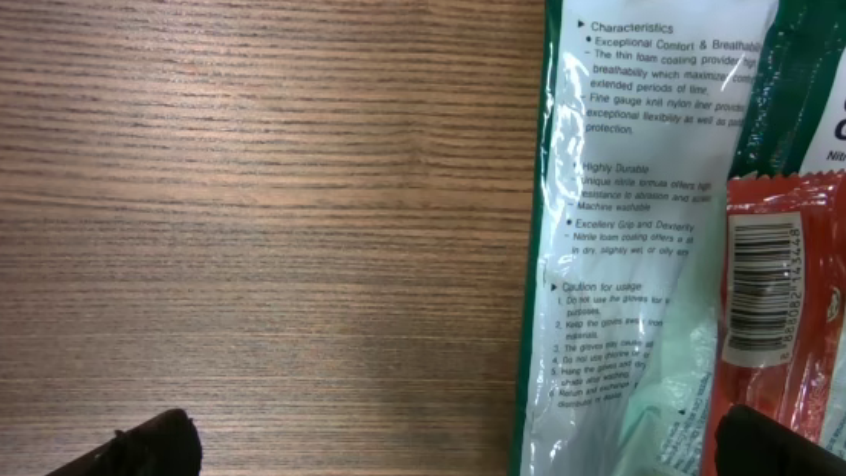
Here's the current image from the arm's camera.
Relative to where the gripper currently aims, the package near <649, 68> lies 48 mm to the right and 61 mm up.
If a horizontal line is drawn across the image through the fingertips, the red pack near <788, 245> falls above it.
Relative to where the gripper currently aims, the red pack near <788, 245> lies 67 mm to the right and 32 mm up.
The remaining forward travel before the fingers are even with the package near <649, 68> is 62 mm.
